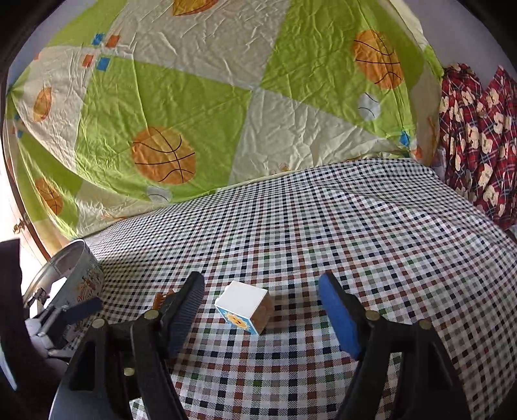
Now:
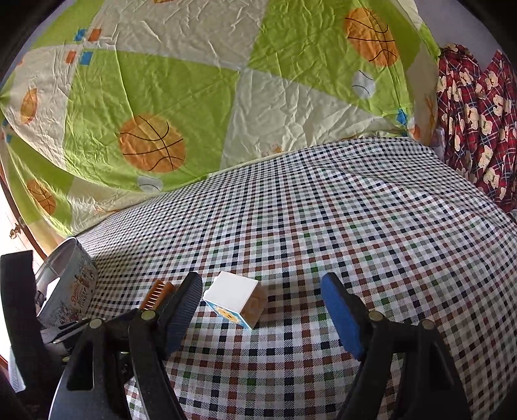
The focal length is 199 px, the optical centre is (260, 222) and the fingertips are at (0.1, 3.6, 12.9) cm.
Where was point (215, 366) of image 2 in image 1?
[222, 369]
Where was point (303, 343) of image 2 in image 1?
[307, 348]
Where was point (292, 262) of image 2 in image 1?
[297, 275]
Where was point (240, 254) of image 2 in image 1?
[248, 266]
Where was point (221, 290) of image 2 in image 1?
[232, 298]
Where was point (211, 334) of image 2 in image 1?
[220, 339]
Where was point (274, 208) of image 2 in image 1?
[281, 224]
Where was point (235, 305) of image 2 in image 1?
[246, 311]
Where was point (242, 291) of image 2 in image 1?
[252, 299]
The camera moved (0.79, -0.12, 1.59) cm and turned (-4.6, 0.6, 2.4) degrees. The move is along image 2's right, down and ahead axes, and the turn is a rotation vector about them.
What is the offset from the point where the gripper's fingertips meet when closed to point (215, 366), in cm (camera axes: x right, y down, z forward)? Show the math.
Same point in image 1: (222, 369)
Lens distortion: noticeable, but triangulation still works here
Without the rotation = (222, 369) rotated by (4.6, -0.6, -2.4) degrees = (227, 347)
Disparity in y = 347 - 366 = -19 px
Pixels from centre = 347 - 222 = 125 px
Depth = (focal length · move down - pixels from centre · move ahead) / disparity = (199 · (-0.12) - 125 · 1.59) / (-19) = (-23.88 - 198.75) / (-19) = -222.63 / (-19) = 11.7 cm
Right of the camera ≈ -3.4 cm
Down from the camera ≈ 10.8 cm
Offset = (right, down, depth) - fingertips = (-3.4, 10.8, 11.7) - (0.1, 3.6, 12.9) = (-3.5, 7.2, -1.2) cm
Would closing now pinch that exact spot? no
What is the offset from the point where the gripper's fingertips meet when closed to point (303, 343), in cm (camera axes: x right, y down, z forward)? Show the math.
Same point in image 1: (307, 348)
Lens distortion: too large to triangulate
Depth ≈ 12.4 cm
Right of the camera ≈ 3.1 cm
Down from the camera ≈ 8.9 cm
Offset = (right, down, depth) - fingertips = (3.1, 8.9, 12.4) - (0.1, 3.6, 12.9) = (3.0, 5.3, -0.5) cm
Would closing now pinch that exact spot? no
